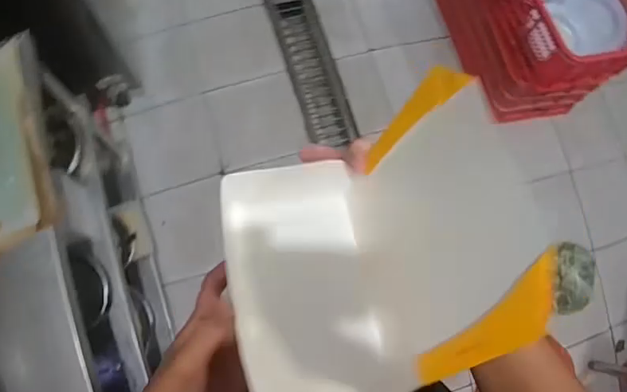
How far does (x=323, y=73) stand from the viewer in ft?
5.78

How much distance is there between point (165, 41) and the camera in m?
1.65

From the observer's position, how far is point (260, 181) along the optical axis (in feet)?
1.50

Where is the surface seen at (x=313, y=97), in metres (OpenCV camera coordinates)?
(0.002, -0.366, 1.802)

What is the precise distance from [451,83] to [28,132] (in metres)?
0.69

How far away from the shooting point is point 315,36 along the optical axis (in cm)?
172.9

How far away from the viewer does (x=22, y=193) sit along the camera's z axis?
27.37 inches

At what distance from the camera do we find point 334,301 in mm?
401

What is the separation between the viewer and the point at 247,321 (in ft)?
1.26

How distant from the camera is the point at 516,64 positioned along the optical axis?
4.597 ft

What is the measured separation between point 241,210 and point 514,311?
0.871 ft

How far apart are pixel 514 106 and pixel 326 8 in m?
0.76

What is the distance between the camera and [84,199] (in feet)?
3.37

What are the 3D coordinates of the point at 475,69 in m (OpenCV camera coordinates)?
(0.572, -0.457, 1.637)

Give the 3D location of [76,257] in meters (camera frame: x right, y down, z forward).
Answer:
(-0.525, 0.124, 0.991)
